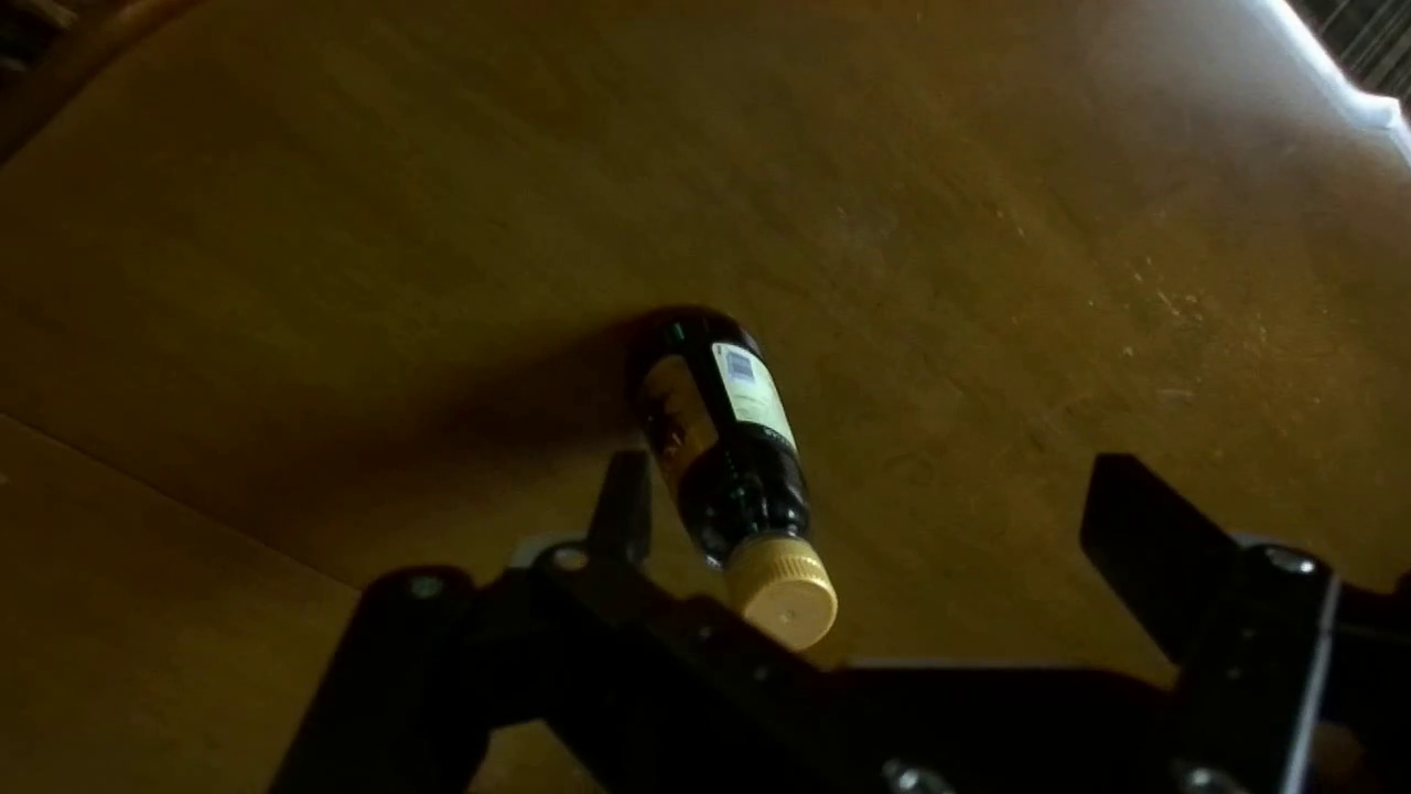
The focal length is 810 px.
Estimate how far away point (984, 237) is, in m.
0.449
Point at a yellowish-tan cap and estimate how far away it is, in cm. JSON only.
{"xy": [781, 593], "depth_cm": 25.9}
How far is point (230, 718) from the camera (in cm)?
50.0
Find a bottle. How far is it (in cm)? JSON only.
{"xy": [702, 393], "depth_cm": 34.4}
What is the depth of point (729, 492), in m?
0.298
